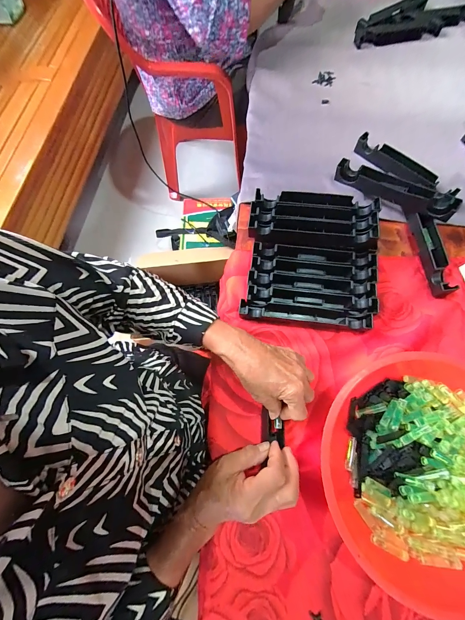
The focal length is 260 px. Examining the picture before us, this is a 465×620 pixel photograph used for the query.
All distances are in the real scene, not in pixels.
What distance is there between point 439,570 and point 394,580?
60 millimetres

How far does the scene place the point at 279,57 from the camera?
1.975 feet

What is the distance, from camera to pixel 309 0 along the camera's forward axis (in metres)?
0.67

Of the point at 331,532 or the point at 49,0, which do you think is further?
the point at 49,0

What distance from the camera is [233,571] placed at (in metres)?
0.33

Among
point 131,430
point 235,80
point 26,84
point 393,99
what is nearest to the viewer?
point 131,430

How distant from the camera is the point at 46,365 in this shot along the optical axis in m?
0.21

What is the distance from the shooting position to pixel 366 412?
0.34 m

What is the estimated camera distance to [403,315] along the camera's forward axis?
39.9 centimetres

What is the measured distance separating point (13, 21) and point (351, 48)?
1605mm

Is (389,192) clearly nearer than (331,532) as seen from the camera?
No

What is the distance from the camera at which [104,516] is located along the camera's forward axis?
0.21 m

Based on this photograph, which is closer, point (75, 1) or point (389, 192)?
point (389, 192)

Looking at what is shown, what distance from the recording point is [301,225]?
0.40m

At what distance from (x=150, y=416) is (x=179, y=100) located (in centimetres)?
86.0

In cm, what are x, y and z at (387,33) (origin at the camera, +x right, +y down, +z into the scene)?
(36.3, -64.6, 59.6)

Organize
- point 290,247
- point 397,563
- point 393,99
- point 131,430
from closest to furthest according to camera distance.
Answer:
point 131,430 < point 397,563 < point 290,247 < point 393,99

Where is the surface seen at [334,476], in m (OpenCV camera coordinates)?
(0.130, 0.211, 0.326)

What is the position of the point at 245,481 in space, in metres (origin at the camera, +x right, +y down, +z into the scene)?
(0.015, 0.181, 0.275)

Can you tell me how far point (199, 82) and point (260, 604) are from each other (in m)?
1.05

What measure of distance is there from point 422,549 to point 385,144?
0.60 m

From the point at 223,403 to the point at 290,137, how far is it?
512mm

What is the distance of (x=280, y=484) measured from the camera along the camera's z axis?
0.900ft
